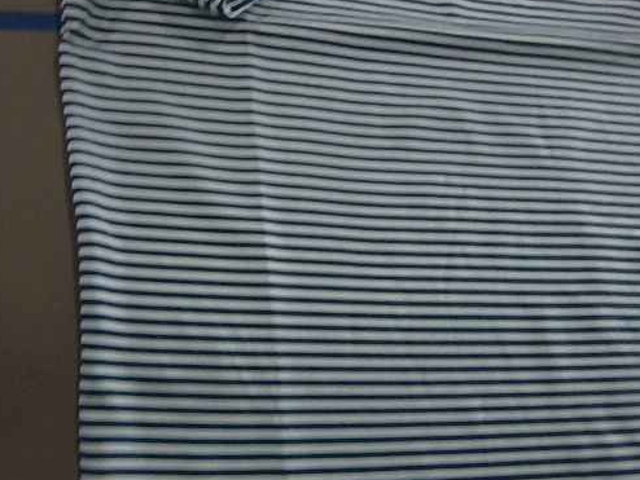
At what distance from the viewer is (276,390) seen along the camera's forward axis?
260mm

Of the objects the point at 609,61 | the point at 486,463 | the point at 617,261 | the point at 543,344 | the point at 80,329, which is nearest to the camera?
the point at 80,329

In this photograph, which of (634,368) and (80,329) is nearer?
(80,329)

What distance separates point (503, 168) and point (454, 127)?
34mm

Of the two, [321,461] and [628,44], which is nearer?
[321,461]

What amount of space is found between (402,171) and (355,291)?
2.69 inches

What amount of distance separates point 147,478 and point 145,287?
0.077 meters

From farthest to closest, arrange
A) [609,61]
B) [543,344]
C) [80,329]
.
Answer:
1. [609,61]
2. [543,344]
3. [80,329]

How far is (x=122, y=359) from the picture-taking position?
9.88 inches

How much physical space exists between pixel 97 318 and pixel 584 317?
232 millimetres

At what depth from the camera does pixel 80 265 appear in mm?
258

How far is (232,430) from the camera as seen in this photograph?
9.96 inches

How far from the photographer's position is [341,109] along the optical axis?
30.6 centimetres

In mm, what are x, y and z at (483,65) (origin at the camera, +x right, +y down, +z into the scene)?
(91, -97, 334)

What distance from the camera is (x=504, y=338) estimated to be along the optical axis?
0.950 ft

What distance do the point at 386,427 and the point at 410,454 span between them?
1.6cm

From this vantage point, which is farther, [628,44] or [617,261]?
[628,44]

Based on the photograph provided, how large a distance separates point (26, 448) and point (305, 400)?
4.44 inches

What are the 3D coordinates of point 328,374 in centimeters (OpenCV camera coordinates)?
(0.4, 5.9, 26.6)

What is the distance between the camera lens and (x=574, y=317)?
303 mm

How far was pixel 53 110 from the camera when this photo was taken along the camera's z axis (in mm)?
275

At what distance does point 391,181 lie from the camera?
0.984 feet

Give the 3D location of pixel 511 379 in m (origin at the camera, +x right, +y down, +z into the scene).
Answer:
(0.090, 0.066, 0.285)
